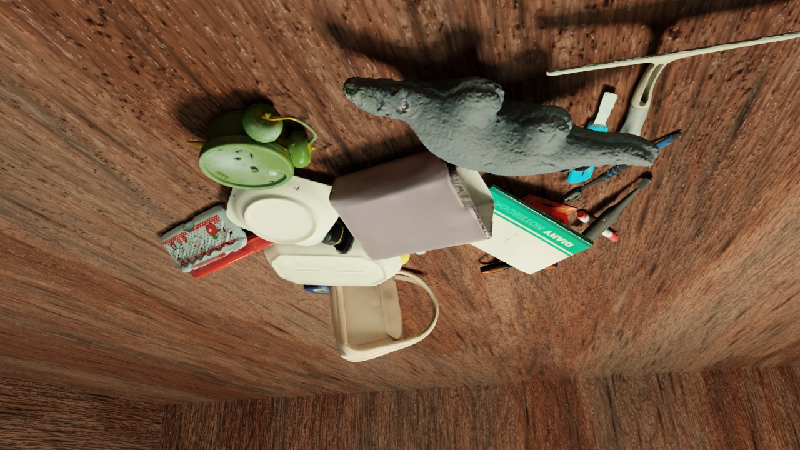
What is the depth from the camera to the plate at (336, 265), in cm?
108.0
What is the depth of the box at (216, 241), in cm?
101.1
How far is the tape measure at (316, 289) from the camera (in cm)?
129.0
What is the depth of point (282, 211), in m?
0.857
